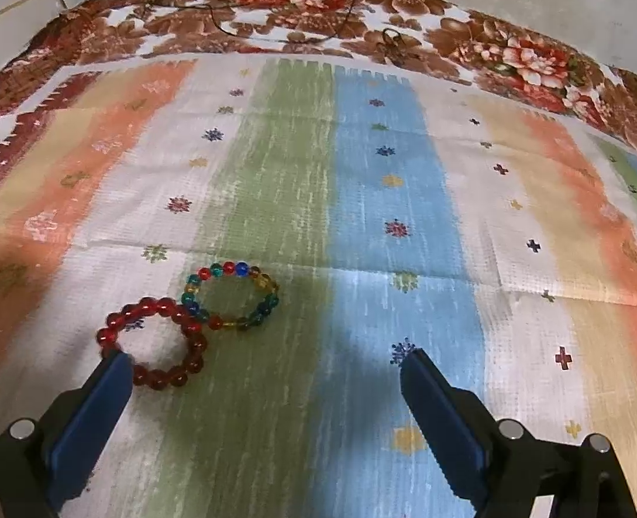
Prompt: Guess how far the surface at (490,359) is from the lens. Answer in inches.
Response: 9.1in

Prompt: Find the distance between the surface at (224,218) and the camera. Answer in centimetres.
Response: 29.4cm

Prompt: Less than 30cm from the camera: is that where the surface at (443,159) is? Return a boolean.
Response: false

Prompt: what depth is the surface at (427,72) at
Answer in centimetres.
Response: 56.2cm

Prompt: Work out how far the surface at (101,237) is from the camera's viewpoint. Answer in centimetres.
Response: 26.7cm

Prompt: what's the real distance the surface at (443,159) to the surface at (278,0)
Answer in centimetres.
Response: 65.2cm

